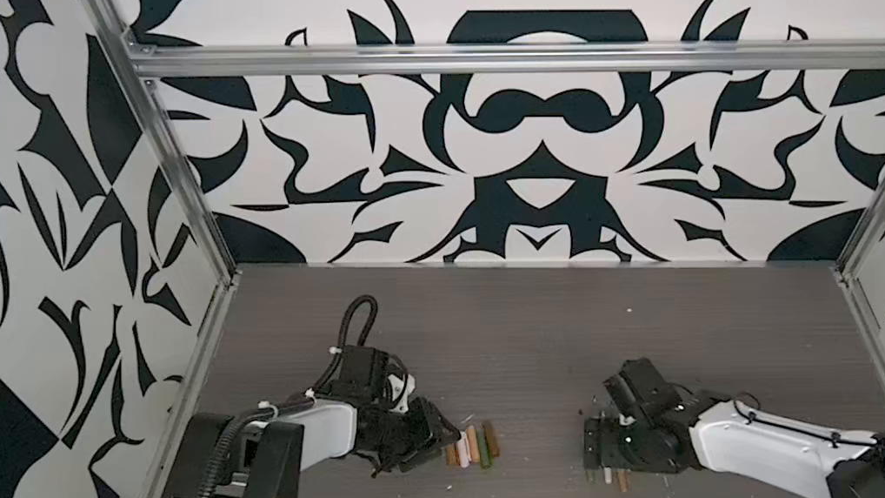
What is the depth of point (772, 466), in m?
0.59
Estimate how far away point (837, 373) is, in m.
1.10
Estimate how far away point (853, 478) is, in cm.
49.4
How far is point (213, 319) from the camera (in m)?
1.22
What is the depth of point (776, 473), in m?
0.59
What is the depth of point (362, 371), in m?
0.82
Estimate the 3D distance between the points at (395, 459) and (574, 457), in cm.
26.3
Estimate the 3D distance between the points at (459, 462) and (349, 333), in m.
0.26
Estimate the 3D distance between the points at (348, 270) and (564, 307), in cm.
41.5
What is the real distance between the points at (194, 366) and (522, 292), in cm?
59.6
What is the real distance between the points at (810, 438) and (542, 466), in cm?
47.0
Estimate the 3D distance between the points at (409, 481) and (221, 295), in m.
0.58
